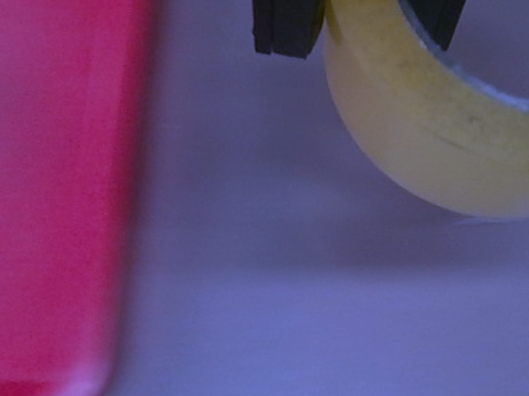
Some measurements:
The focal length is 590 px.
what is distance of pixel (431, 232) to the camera It's roughly 28.9 centimeters from the lens.
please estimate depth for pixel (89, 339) Around 26.4 centimeters.
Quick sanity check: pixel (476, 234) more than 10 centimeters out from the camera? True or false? True
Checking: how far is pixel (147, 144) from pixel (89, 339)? Around 10.5 centimeters, point to point.
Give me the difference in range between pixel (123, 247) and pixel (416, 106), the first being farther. Pixel (123, 247) sits 18.0 centimeters further back.
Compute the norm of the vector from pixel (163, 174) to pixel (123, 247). Approximately 4.2 centimeters.
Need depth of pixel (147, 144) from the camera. Maybe 31.5 centimeters.
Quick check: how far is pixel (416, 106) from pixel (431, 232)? The distance is about 17.8 centimeters.
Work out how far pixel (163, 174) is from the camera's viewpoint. Maybe 31.0 centimeters.
